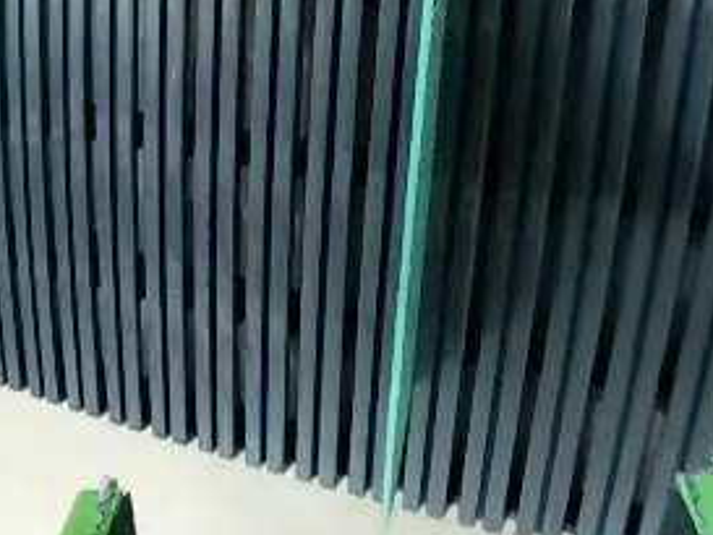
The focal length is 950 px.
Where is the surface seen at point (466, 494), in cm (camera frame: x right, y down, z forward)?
(2.9, 6.1, 24.9)

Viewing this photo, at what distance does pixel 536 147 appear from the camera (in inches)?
8.24

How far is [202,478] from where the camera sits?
0.998 feet

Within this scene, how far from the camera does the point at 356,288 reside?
24.1 centimetres

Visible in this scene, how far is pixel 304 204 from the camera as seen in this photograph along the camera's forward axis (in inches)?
9.40

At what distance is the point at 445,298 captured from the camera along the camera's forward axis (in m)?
0.229

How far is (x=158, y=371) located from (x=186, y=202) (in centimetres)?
5.4

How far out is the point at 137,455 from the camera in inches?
12.31

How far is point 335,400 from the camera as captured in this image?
251 mm

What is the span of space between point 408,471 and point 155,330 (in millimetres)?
81

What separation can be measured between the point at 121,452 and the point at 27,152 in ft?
0.363

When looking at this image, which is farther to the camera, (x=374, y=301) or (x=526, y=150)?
(x=374, y=301)

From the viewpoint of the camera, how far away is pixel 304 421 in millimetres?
258

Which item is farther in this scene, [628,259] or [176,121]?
[176,121]

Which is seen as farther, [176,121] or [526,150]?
[176,121]

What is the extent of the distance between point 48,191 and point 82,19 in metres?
0.053

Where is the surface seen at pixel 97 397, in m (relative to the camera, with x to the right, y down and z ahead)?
(-0.080, 0.040, 0.283)

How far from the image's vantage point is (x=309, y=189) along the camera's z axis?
0.763 ft

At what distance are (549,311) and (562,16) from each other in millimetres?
70

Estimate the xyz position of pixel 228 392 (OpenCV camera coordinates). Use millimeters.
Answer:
(-36, 35, 264)

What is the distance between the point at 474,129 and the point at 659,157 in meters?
0.043
